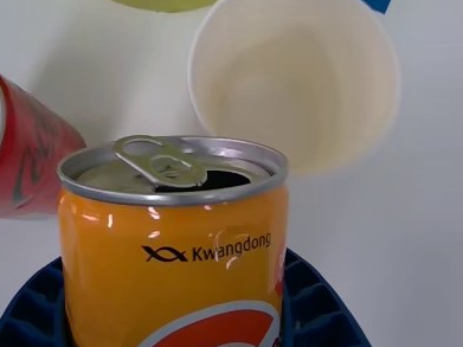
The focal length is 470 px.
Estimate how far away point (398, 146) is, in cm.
22.8
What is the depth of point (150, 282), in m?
0.086
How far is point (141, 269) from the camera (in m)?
0.086
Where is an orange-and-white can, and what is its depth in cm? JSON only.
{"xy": [173, 282], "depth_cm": 8.6}
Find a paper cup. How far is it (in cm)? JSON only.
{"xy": [317, 77], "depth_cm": 22.0}
